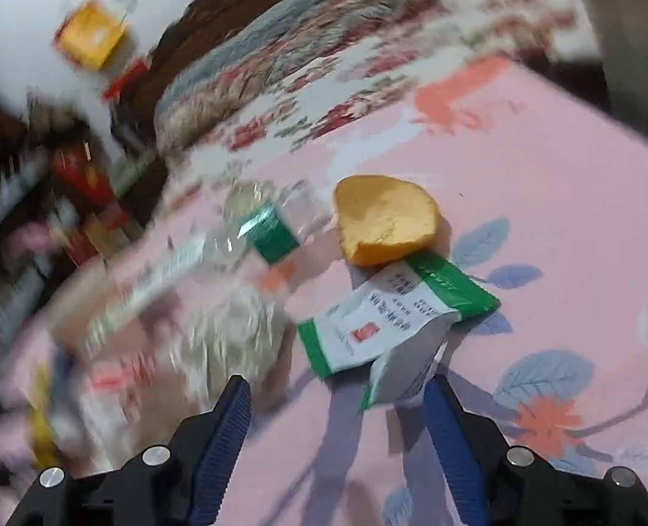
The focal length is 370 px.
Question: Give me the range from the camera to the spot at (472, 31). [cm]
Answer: 72.6

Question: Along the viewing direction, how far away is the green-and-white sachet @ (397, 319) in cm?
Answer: 19.0

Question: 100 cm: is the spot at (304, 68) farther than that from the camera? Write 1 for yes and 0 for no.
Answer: 1

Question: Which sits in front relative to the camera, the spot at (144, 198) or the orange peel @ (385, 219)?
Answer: orange peel @ (385, 219)

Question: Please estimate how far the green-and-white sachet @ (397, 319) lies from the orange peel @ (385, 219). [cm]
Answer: 7.5

